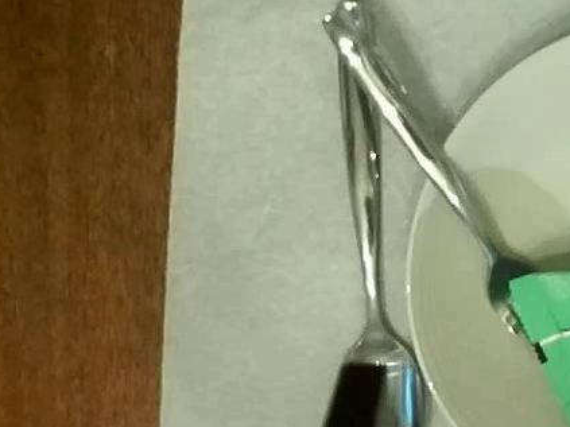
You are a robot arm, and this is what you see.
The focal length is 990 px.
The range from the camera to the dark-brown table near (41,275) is 47.0 centimetres.
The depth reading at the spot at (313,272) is 45.1 centimetres.
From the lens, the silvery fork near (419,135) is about 41.9 centimetres away.
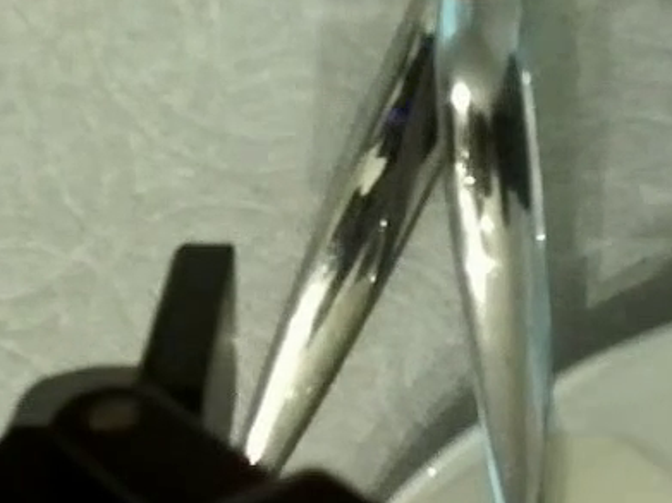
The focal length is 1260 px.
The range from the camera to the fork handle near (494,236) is 21.9 centimetres.
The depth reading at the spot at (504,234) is 21.9 centimetres.
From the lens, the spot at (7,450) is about 11.9 centimetres away.
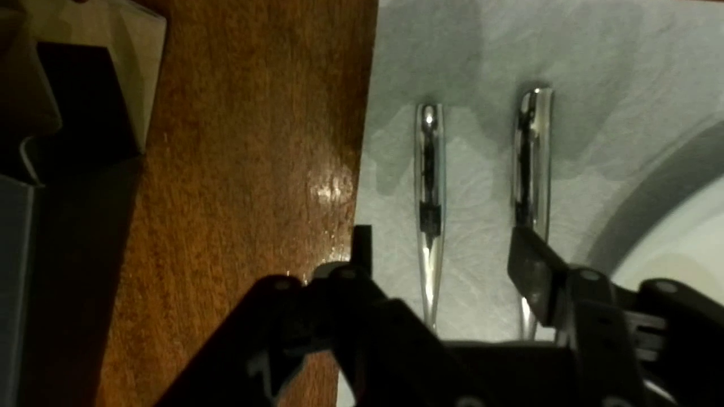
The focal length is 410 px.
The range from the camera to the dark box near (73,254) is 18.5 centimetres.
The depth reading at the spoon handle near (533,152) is 18.8 centimetres.
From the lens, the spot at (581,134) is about 18.8 centimetres away.
